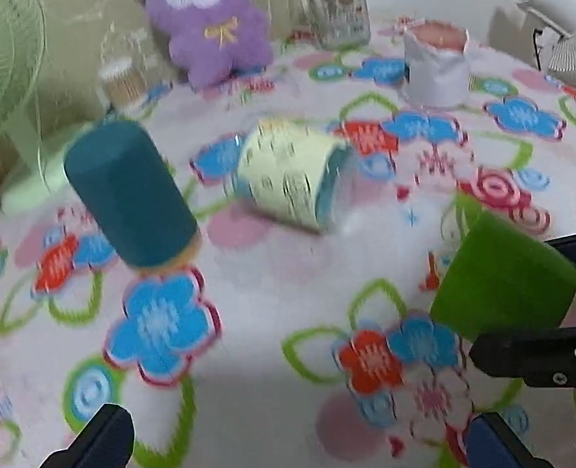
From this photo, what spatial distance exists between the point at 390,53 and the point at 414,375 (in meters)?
0.426

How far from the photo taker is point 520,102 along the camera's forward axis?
0.348 metres

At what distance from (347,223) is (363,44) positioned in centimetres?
34.9

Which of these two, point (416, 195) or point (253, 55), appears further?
point (253, 55)

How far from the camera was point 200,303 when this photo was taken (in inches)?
10.04

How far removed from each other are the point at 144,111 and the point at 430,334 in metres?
0.468

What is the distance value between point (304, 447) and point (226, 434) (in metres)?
0.043

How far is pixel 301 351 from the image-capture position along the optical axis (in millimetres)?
215

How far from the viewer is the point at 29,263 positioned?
1.116ft

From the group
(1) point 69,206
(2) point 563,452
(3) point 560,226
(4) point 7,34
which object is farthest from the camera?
(1) point 69,206

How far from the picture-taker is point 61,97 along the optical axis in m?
0.502

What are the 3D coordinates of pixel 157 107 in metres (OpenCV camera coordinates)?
(-0.175, -0.176, 0.507)

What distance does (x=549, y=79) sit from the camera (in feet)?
1.241

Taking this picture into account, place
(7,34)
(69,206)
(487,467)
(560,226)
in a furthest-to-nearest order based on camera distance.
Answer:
(69,206) → (7,34) → (560,226) → (487,467)

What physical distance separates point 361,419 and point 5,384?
0.890 ft

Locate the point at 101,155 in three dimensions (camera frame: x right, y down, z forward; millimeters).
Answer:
(-109, -49, 216)

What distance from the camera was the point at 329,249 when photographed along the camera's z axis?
0.261 meters

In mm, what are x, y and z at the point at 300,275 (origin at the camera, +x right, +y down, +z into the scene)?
(8, 26, 252)

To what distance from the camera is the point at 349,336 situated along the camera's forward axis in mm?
215

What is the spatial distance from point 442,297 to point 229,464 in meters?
0.132

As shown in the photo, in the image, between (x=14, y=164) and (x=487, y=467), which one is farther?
(x=14, y=164)

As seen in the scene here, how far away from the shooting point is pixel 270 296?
24.6 cm

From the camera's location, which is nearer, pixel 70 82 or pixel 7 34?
pixel 7 34
